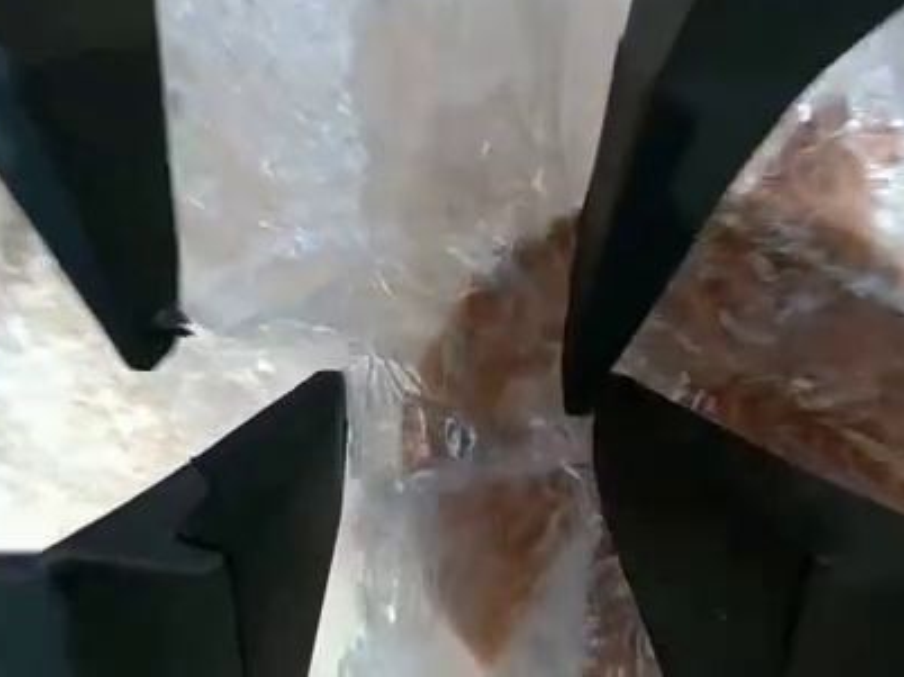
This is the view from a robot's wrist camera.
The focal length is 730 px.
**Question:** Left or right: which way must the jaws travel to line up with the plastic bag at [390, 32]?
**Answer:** Left

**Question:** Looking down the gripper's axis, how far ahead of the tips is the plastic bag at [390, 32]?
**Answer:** ~137 mm

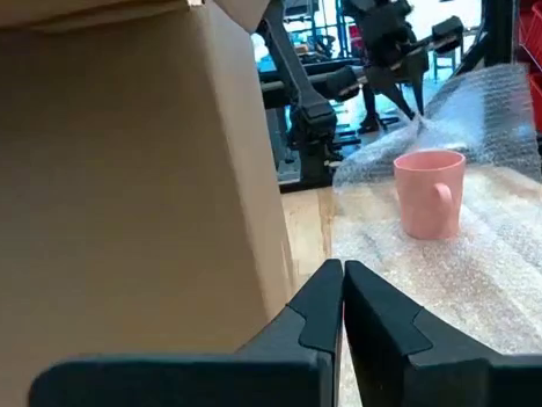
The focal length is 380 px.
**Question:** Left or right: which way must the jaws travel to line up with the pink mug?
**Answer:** Right

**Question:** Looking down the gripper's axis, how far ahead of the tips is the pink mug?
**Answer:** ~323 mm

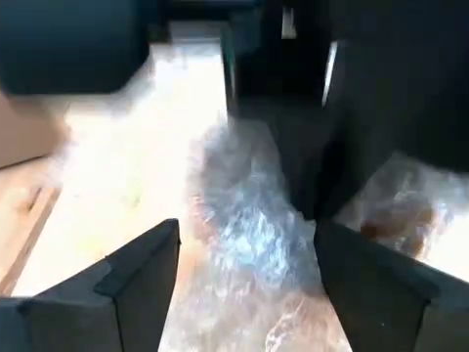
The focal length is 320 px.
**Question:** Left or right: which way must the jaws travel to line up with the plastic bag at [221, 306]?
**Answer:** Left

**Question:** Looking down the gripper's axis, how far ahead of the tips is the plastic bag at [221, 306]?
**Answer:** ~37 mm

